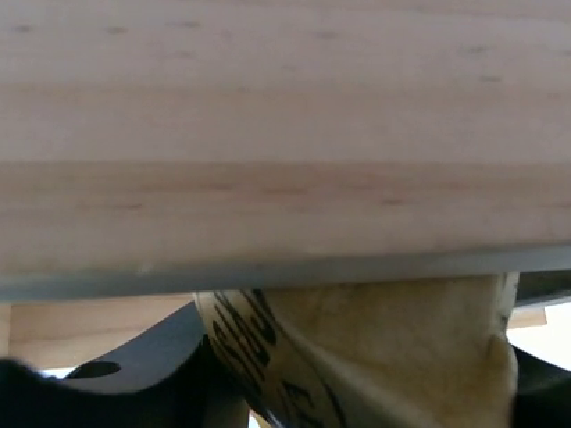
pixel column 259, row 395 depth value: 76 mm
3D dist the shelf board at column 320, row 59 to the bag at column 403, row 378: 32 mm
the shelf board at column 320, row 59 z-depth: 46 mm
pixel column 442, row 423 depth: 48 mm
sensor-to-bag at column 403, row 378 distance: 55 mm
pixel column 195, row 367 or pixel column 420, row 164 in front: pixel column 420, row 164
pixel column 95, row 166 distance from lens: 43 mm
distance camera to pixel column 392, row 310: 56 mm
